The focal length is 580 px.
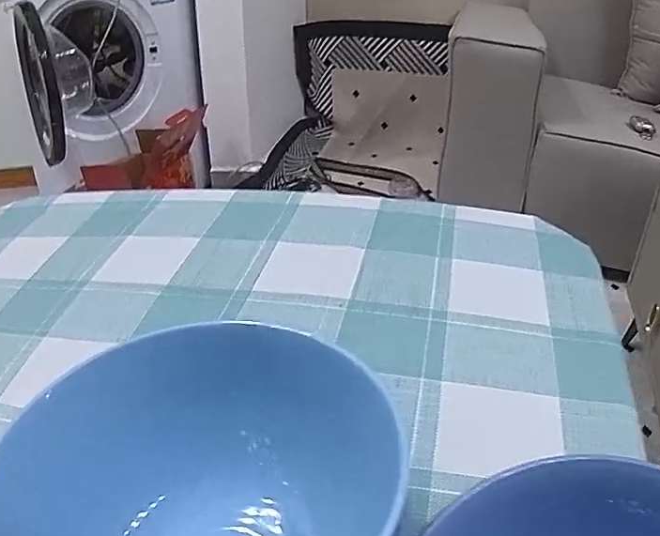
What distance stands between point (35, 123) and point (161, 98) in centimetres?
39.7

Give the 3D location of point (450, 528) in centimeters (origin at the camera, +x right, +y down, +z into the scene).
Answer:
(4.1, 8.8, 17.9)

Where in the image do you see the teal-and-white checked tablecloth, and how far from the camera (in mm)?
[242, 253], 501 mm

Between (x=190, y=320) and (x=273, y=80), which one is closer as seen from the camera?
(x=190, y=320)

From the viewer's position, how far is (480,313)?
42.1cm

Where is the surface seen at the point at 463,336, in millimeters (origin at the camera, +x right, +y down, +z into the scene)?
(93, 47, 396)

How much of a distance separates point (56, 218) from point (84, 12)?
1.115 m

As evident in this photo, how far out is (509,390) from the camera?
1.149 feet

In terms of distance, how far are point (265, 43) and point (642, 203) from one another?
1.074 meters

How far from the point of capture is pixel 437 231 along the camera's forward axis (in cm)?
52.5

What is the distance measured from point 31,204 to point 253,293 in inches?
14.82

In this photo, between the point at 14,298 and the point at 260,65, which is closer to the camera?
the point at 14,298

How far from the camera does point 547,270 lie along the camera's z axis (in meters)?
0.472

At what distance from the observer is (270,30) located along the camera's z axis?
5.207 feet

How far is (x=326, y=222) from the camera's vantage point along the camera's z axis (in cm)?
54.2

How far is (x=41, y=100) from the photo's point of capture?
1509 mm

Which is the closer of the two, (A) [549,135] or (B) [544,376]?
(B) [544,376]

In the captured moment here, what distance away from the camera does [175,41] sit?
1.419 metres
